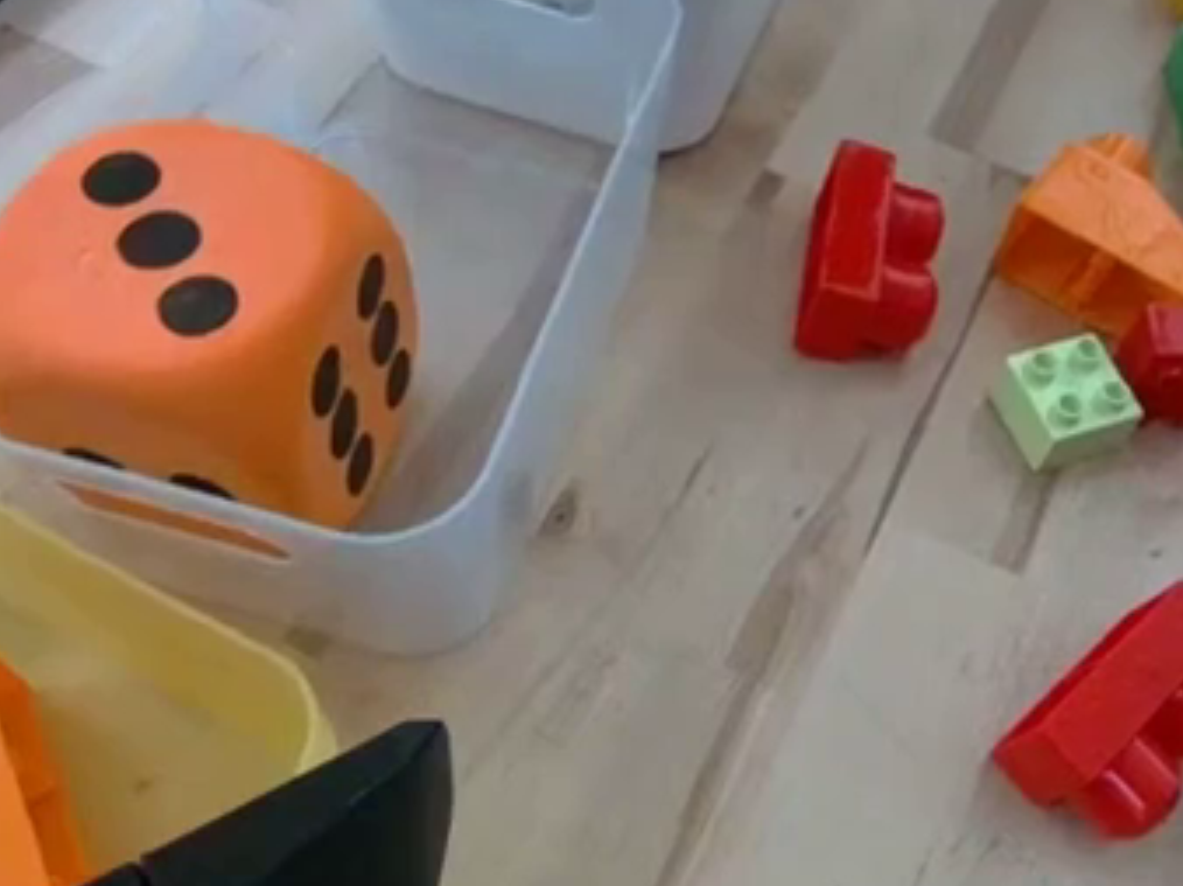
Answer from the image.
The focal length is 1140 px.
How long is the red block at (880,218), as best you can tell?
A. 19 mm
B. 36 mm
C. 67 mm
D. 125 mm
=> C. 67 mm
Edge to edge, how wide is the small green block at (1069,407)?
A. 80 mm
B. 36 mm
C. 386 mm
D. 176 mm
=> B. 36 mm
Determine the distance from the orange block at (1107,253) to the small green block at (1069,407).
A. 56 mm
B. 34 mm
=> A. 56 mm
